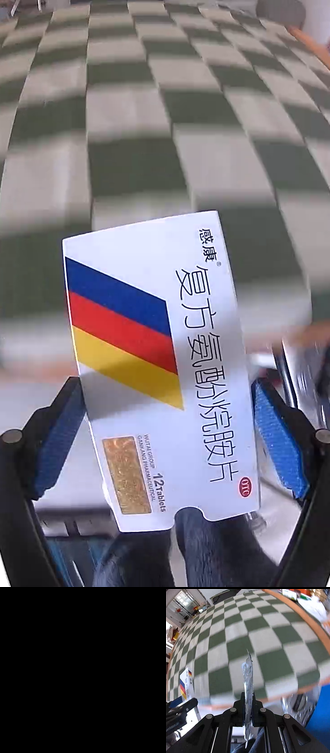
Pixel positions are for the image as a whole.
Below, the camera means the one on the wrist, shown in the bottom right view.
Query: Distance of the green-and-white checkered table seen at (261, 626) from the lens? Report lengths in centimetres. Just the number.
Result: 21.9
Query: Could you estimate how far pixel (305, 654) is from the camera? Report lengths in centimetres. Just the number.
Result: 16.0
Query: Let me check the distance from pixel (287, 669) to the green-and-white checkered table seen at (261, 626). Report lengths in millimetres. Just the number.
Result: 156
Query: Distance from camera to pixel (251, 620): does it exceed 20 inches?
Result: No.
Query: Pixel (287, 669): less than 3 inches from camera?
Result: No.
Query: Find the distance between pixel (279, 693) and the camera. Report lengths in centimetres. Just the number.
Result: 15.5
